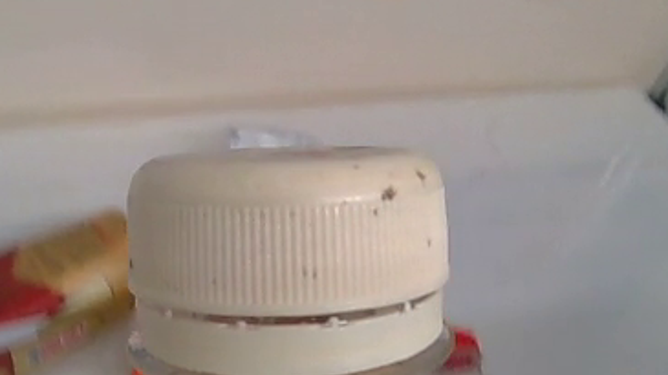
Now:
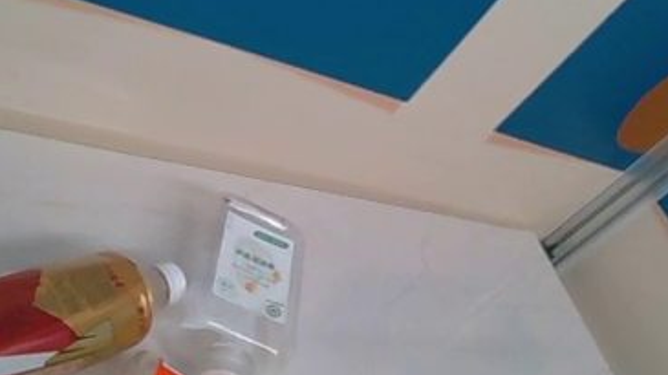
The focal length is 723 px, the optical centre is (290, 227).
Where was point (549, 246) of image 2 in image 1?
[658, 96]
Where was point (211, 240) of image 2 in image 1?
hidden
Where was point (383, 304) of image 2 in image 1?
[449, 201]
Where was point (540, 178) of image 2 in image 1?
[615, 19]
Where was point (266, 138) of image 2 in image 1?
[274, 62]
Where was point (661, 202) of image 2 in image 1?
out of view
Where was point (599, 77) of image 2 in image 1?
out of view
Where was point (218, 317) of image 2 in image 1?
hidden
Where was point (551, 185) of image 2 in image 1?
[633, 24]
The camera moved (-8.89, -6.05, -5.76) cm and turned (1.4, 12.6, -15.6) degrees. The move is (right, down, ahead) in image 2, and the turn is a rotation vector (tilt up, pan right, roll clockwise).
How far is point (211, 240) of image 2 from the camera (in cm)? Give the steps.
Same point in image 1: hidden, so can't triangulate
Depth ~ 54.5 cm
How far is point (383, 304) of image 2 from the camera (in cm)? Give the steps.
Same point in image 1: (449, 201)
Lens distortion: small
Corrected for the turn = (449, 201) rotated by (-1.4, -12.6, 15.6) degrees = (288, 240)
Shift in x = 288 - 383 = -95 px
Pixels from centre = 288 - 290 = -2 px
Depth = (focal length * move right - pixels from centre * move ahead) / shift = (723 * (-8.89) - (-2) * (-5.76)) / (-95) = (-6427.47 - 11.52) / (-95) = -6438.99 / (-95) = 67.8 cm
